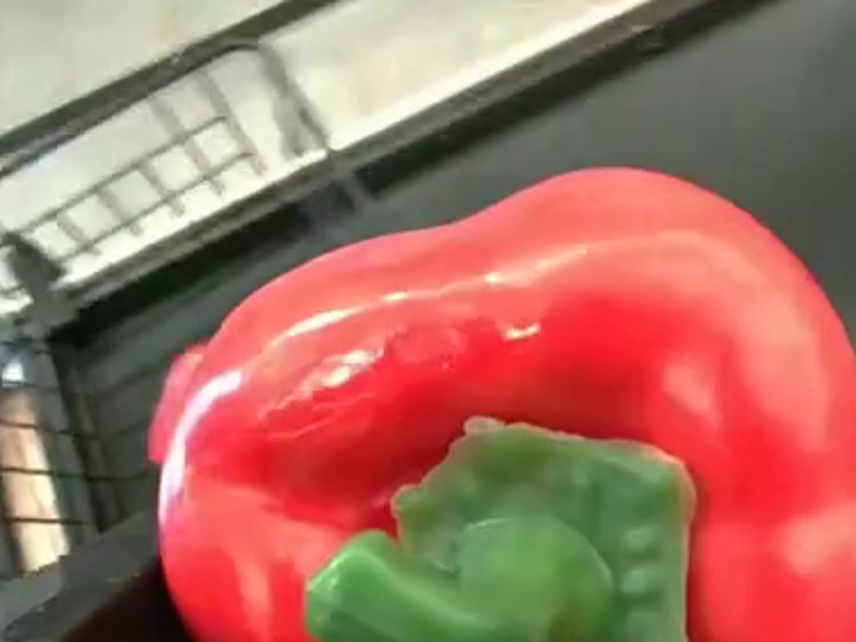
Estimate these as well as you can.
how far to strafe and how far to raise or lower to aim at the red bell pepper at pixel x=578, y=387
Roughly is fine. 2 millimetres right; 30 millimetres up
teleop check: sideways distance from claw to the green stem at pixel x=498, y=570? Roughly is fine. 5 millimetres left
